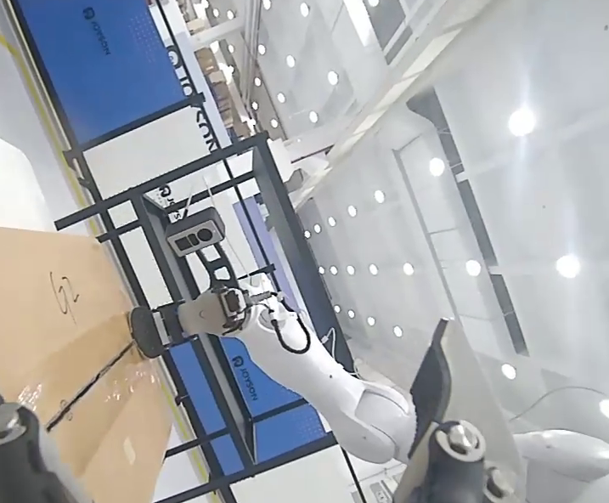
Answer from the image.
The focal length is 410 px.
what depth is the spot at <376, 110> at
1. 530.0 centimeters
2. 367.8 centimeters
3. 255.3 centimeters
1
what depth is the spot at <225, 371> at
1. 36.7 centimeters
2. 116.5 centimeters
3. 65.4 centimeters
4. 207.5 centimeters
2
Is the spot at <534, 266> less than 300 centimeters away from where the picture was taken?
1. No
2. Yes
1
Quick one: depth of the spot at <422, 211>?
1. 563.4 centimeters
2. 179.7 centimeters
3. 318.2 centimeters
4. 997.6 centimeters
1
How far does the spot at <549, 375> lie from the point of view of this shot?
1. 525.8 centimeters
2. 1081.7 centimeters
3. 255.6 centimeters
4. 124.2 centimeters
1
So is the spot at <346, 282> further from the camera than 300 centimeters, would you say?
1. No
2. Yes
2
